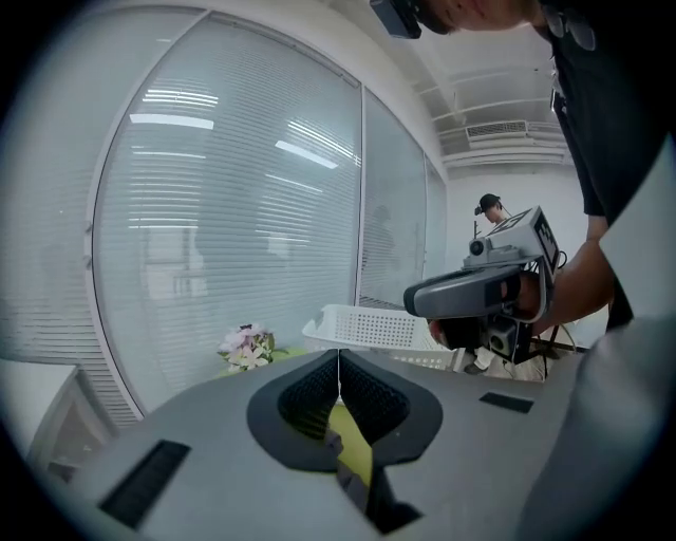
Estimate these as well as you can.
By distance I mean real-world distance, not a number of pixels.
[INFO] range the spot at pixel [444, 145] to the spot at pixel [296, 265]: 3146 millimeters.
[INFO] the spot at pixel [235, 228] distance to camera: 461 millimeters.
[INFO] nearest pick (the spot at pixel [382, 203], the spot at pixel [202, 244]): The spot at pixel [202, 244].
[INFO] the spot at pixel [444, 145] behind the spot at pixel [392, 340] (depth): 1422 millimeters.
[INFO] range to the spot at pixel [296, 265]: 643 millimeters.
